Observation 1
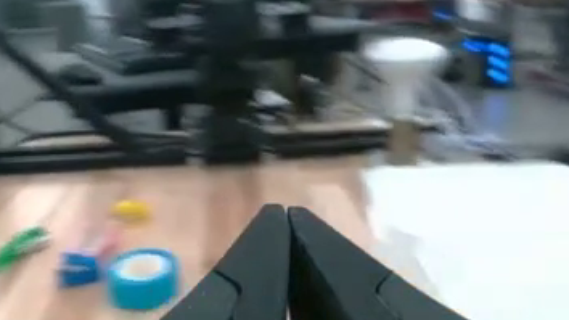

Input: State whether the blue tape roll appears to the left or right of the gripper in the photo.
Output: left
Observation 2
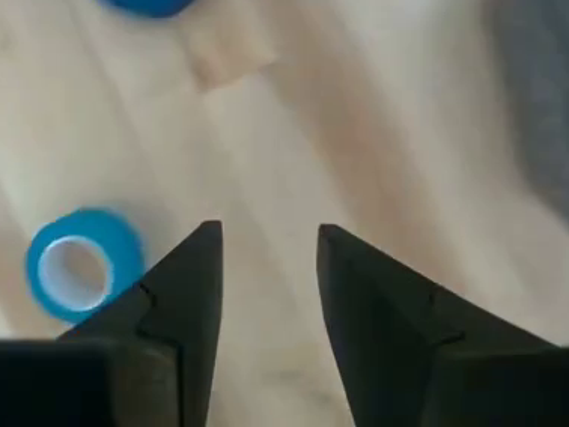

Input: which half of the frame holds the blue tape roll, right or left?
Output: left
